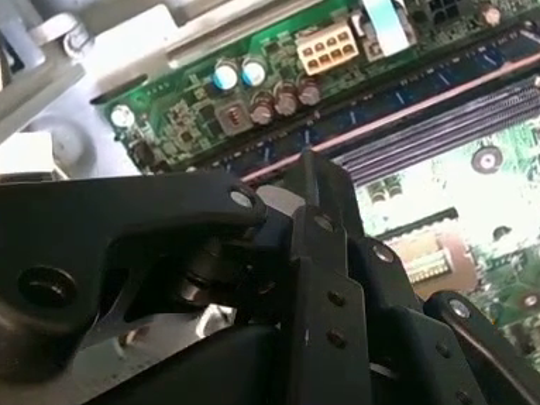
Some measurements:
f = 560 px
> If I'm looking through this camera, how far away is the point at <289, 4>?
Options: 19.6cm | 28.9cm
19.6cm
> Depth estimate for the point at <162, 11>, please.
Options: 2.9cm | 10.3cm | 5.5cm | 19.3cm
19.3cm
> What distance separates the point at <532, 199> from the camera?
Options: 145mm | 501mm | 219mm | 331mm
219mm
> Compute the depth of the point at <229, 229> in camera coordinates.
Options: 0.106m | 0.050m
0.106m
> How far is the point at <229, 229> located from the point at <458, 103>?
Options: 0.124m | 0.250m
0.124m
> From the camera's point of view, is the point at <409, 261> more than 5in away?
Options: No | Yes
Yes
